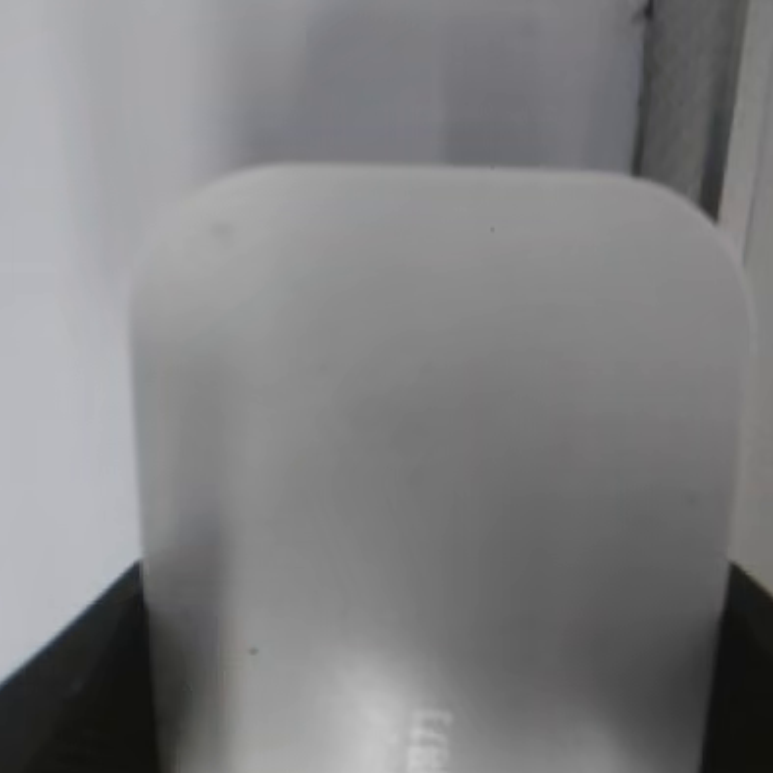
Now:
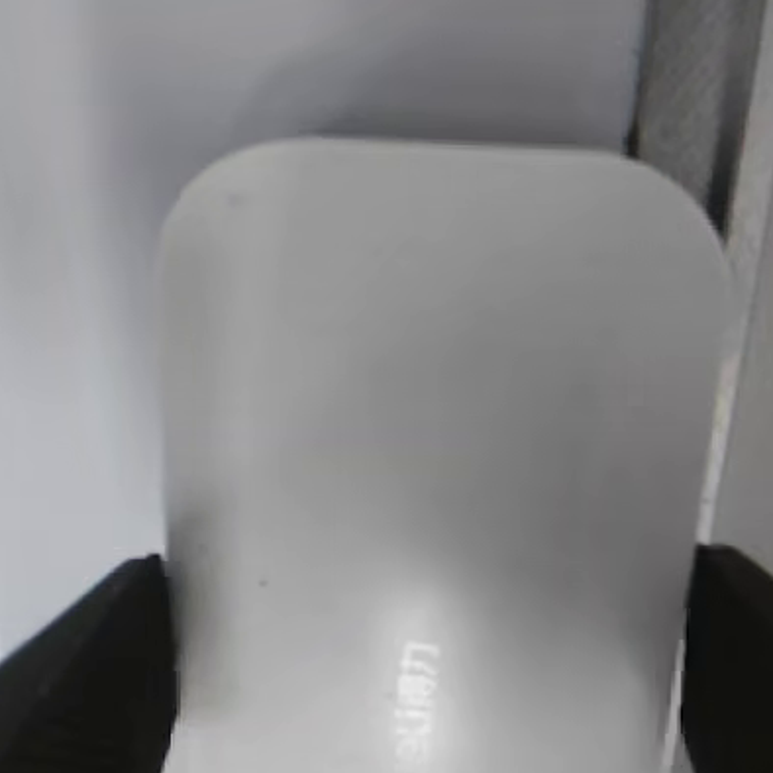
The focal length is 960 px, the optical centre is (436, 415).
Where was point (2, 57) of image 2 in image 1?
[114, 146]
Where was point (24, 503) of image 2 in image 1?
[103, 522]
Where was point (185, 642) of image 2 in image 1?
moved
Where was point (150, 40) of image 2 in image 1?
[236, 134]
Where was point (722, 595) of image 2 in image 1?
on the gripper
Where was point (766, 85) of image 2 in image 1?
[742, 176]
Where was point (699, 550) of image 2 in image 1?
on the gripper
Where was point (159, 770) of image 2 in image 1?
on the gripper
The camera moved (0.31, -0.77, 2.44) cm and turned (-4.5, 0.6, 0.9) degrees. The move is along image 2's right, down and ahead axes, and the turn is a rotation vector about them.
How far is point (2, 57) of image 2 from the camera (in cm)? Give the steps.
Same point in image 1: (114, 146)
Lens distortion: small
With the camera's turn undone = (114, 146) rotated by (4.5, -0.6, -0.9) degrees = (89, 67)
Parallax in x = 89 - 2 = 87 px
Pixels from centre = 89 - 436 = -347 px
Depth = (focal length * move right - pixels from centre * move ahead) / parallax = (960 * 0.31 - (-347) * 2.44) / 87 = (297.6 - (-846.68)) / 87 = 1144.28 / 87 = 13.2 cm
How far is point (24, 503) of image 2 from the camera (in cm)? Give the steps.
Same point in image 1: (103, 522)
Lens distortion: small
With the camera's turn undone = (103, 522) rotated by (4.5, -0.6, -0.9) degrees = (95, 452)
Parallax in x = 95 - 24 = 71 px
Pixels from centre = 95 - 436 = -341 px
Depth = (focal length * move right - pixels from centre * move ahead) / parallax = (960 * 0.31 - (-341) * 2.44) / 71 = (297.6 - (-832.04)) / 71 = 1129.64 / 71 = 15.9 cm
